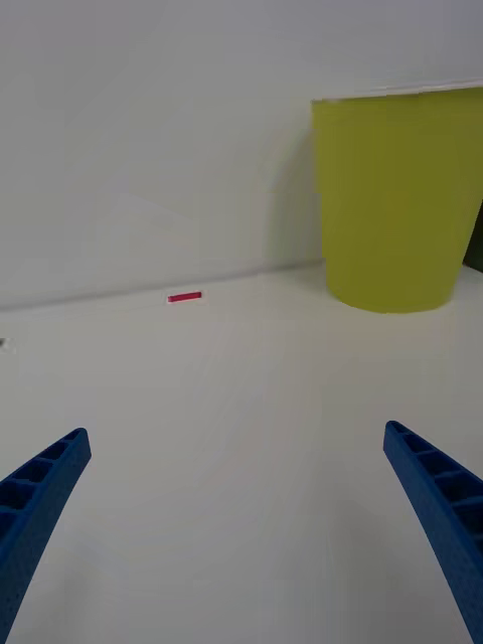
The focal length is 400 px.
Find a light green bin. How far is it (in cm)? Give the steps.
Pixel: (397, 202)
Edges: (396, 94), (409, 312)
Size in pixels = √((409 − 396)² + (312 − 94)²) = 218 px
Real size ≈ 22.8 cm
Depth = focal length × real size / size in pixels = 400 × 22.8 / 218 = 41.8 cm
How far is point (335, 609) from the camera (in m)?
0.203
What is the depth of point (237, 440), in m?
0.312
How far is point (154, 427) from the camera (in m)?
0.335
